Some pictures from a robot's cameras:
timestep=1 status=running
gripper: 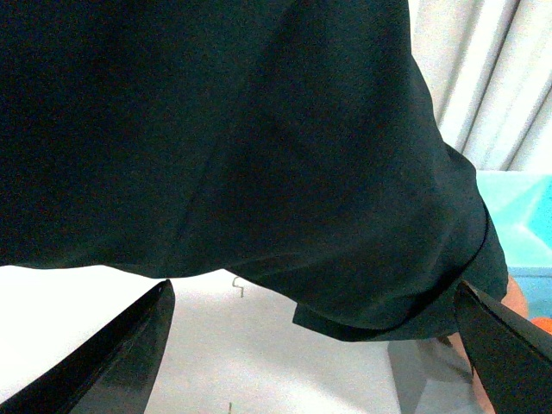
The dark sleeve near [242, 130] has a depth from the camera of 8.4 cm.
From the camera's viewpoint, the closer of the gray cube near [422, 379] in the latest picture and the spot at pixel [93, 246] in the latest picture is the spot at pixel [93, 246] in the latest picture.
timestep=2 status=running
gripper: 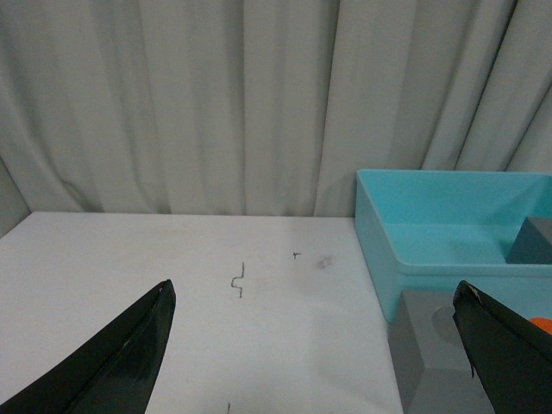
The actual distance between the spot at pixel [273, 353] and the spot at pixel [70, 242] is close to 38.4 cm.
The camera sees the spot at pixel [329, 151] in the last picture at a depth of 53.0 cm.
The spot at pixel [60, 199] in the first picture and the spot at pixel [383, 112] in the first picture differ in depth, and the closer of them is the spot at pixel [60, 199] in the first picture.
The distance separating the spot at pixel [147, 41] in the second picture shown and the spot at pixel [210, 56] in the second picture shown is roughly 8.1 cm.
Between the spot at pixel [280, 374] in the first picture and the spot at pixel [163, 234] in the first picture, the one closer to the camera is the spot at pixel [163, 234] in the first picture.
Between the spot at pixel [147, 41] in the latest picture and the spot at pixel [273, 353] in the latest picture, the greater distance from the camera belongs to the spot at pixel [147, 41] in the latest picture.
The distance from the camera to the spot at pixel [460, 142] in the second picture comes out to 53.2 cm.
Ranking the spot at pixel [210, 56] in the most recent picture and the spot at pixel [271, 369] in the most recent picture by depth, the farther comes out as the spot at pixel [210, 56] in the most recent picture.
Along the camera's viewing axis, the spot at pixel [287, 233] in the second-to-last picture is 9.7 cm out.
